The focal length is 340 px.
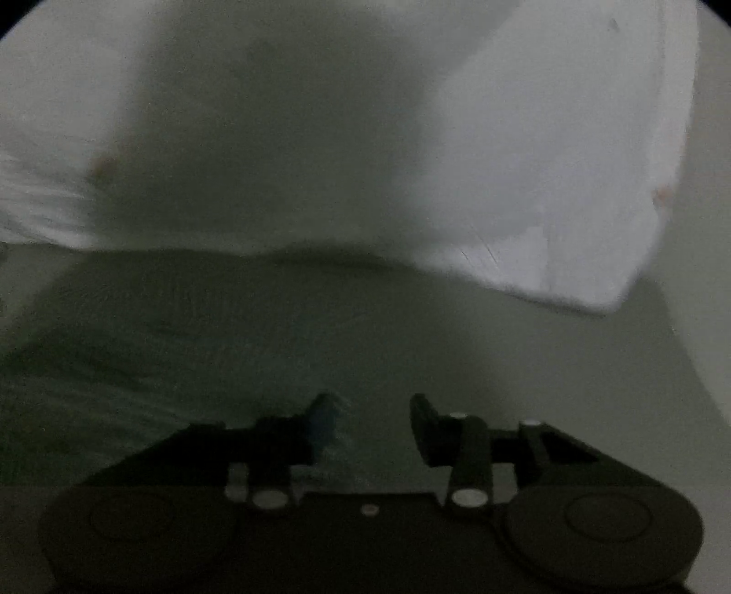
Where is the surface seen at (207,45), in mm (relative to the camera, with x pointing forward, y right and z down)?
(253, -183, -300)

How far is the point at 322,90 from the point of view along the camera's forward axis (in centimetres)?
31.3

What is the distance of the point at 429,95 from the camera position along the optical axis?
0.318 metres

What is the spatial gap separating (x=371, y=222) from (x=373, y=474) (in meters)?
0.315

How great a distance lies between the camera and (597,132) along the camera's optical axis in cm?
31.5

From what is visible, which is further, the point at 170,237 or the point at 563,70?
the point at 170,237

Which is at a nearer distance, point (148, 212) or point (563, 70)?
point (563, 70)

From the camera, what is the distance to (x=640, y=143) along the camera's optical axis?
307 mm

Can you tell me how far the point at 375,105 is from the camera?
328mm

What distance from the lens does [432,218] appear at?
0.424 m

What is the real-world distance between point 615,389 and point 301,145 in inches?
18.62

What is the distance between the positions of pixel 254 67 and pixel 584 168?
42.1 cm

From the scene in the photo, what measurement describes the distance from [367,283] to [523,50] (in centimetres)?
35.3

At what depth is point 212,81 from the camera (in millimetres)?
288

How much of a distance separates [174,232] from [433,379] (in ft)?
1.321

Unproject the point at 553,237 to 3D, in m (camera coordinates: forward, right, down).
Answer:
(0.417, 0.253, -0.109)

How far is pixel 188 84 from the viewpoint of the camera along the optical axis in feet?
0.933

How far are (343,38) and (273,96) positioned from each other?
0.337 feet

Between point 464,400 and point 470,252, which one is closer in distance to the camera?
point 464,400

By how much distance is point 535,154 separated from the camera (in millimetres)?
351

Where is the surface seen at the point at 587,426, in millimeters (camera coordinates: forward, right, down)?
(276, 214, 110)
